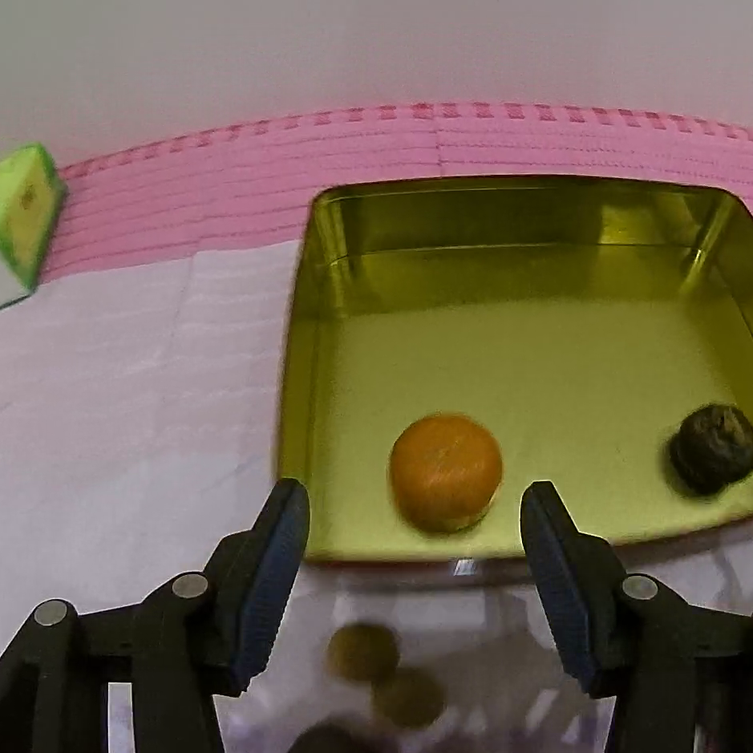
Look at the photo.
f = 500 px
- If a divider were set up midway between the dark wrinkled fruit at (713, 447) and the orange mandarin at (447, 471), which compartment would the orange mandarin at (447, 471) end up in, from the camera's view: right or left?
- left
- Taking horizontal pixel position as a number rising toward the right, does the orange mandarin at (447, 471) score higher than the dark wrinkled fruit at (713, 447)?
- no
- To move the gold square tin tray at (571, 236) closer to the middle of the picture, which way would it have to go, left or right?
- left
